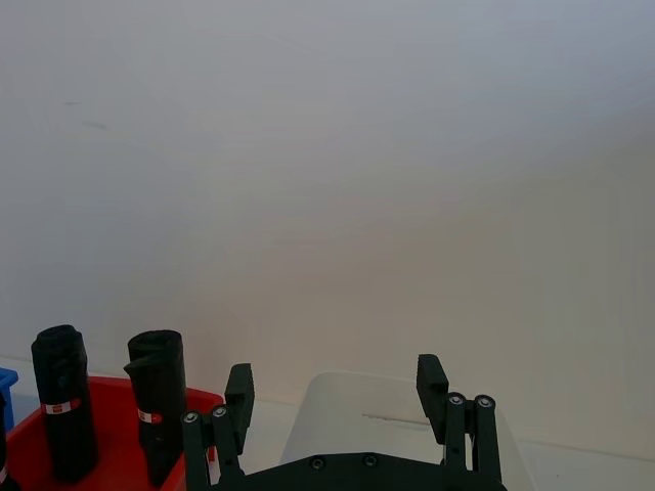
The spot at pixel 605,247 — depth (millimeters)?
~428 millimeters
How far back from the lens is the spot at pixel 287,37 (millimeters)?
~426 millimeters
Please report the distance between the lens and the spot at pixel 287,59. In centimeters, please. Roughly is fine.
~43 centimeters
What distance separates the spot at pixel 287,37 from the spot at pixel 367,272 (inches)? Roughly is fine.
~11 inches
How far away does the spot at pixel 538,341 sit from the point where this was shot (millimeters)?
~468 millimeters
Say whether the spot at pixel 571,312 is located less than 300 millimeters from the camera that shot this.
no
